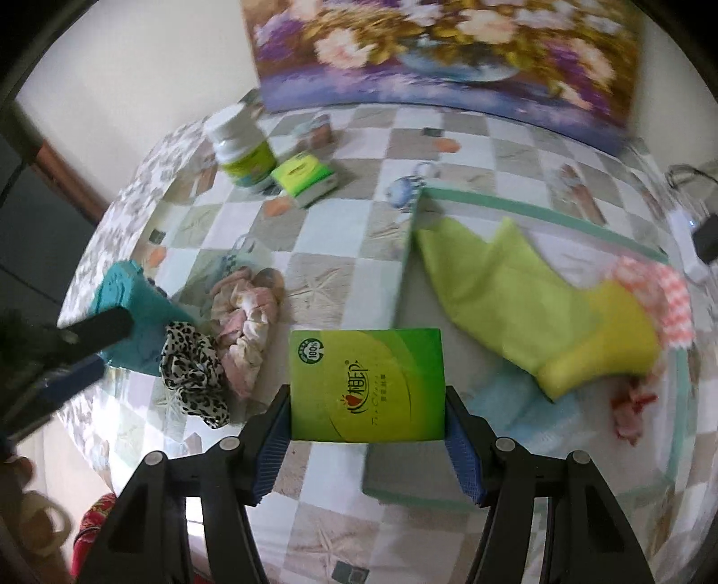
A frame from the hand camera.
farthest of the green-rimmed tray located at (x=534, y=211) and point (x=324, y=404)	the green-rimmed tray located at (x=534, y=211)
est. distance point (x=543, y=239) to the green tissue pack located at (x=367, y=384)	21.4 cm
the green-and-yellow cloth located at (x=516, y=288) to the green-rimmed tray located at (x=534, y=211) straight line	8.5 cm
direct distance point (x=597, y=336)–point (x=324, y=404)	15.8 cm
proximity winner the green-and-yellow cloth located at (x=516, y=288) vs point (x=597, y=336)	point (x=597, y=336)
